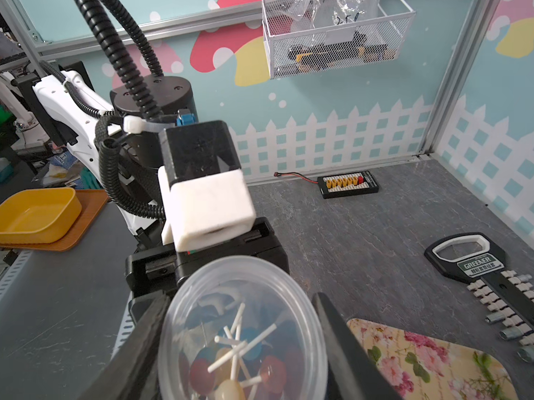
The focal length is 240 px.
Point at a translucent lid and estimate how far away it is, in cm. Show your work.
Position in the image: (284, 356)
Opposite edges: (163, 328), (320, 328)
Size in the image = 320 - 163 = 157 px
True size ≈ 5.0 cm
Distance = focal length · true size / size in the image = 240 · 5.0 / 157 = 7.6 cm
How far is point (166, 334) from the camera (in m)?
0.075
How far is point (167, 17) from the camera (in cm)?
54.8
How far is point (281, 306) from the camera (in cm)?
8.6
